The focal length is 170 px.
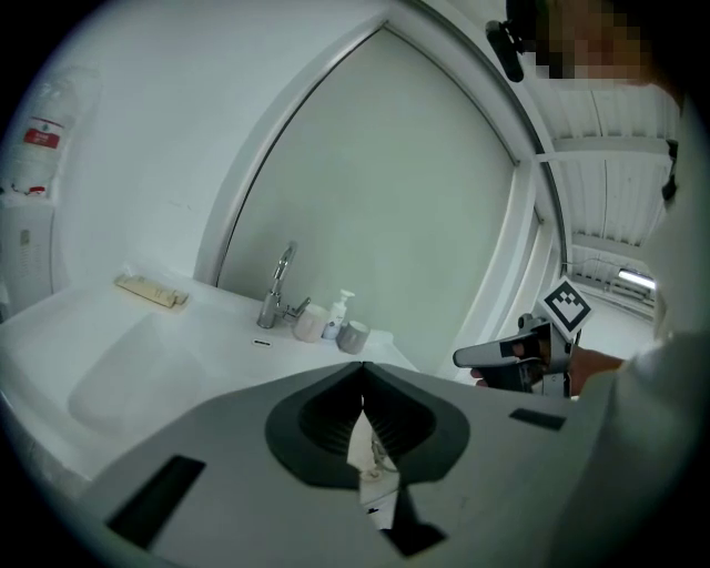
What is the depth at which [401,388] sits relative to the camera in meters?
0.07

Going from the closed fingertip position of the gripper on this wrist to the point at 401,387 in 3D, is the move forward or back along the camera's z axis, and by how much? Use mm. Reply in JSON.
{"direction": "back", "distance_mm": 39}

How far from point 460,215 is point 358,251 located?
28.20 inches

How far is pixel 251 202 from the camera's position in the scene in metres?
0.52

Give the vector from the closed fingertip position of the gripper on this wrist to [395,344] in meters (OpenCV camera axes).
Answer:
(0.211, 0.311, 0.824)

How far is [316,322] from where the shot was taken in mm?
455

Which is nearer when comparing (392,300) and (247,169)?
(247,169)

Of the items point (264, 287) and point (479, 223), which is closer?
point (264, 287)

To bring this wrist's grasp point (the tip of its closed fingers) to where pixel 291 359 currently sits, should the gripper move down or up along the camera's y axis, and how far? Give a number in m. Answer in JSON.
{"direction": "down", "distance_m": 0.169}

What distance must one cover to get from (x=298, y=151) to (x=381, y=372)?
75.5 centimetres

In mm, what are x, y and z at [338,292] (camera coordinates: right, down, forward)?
(-84, 43, 730)

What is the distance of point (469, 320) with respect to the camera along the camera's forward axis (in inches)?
46.11

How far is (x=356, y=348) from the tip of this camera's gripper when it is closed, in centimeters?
45.3

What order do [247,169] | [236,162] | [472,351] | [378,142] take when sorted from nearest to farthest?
[472,351] → [236,162] → [247,169] → [378,142]

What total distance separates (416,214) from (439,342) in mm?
890

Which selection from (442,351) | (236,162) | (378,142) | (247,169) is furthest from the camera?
(442,351)

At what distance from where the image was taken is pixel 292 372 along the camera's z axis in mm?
437

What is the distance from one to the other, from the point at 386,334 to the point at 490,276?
3.463 feet

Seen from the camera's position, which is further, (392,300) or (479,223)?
(479,223)

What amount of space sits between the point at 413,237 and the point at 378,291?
322 mm

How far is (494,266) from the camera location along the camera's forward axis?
112.1cm

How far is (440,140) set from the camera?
0.73 metres

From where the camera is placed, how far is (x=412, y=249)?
82.0 centimetres

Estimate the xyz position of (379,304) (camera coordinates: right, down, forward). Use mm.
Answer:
(110, 110, 826)

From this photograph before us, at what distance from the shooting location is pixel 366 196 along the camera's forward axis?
67.3cm

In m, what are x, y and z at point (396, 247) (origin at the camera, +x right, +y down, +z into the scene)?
(0.186, -0.167, 0.784)

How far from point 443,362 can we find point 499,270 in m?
0.86
